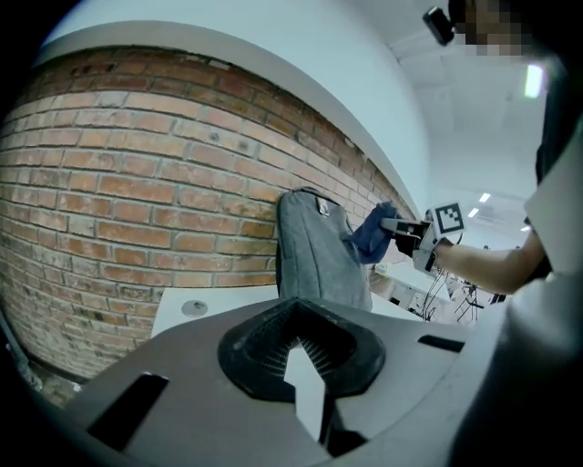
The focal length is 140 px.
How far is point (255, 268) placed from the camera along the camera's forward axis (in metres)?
0.450

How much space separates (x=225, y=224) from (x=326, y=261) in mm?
292

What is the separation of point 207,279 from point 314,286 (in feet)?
1.072

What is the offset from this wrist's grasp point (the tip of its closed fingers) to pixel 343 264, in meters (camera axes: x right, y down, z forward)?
(0.112, 0.027, 0.204)

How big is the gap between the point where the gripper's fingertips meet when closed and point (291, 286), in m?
0.169

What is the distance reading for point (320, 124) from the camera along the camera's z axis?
0.466 metres

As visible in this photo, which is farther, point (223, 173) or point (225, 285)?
point (225, 285)

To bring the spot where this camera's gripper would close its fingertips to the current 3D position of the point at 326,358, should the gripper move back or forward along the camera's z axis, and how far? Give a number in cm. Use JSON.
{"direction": "back", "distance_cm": 4.0}

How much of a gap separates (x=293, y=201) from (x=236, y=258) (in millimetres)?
249

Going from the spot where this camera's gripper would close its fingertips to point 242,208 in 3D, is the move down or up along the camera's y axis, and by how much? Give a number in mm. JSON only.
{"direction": "up", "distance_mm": 122}

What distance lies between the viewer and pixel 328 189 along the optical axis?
56.3 cm

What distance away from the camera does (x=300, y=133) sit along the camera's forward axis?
1.418ft

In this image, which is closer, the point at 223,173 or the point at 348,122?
the point at 223,173

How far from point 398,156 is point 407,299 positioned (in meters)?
1.023

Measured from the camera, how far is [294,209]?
0.365m

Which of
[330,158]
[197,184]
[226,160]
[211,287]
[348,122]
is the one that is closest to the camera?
[197,184]

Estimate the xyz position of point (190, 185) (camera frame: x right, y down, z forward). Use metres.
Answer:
(-0.267, -0.120, 0.297)

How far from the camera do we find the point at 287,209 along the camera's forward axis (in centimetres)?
35.1

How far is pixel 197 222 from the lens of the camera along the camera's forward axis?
1.065 feet

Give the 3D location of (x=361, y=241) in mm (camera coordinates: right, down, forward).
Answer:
(182, 26, 349)

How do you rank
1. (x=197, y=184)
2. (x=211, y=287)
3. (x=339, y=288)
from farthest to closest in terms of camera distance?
(x=211, y=287) → (x=197, y=184) → (x=339, y=288)

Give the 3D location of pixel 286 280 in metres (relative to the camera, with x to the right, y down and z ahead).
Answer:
(-0.016, 0.105, 0.285)

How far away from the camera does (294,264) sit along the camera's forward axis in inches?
10.95

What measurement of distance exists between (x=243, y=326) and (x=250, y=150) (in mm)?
428

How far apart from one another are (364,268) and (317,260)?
172mm

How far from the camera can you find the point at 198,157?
29.0 cm

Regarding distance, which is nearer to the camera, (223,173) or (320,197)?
(223,173)
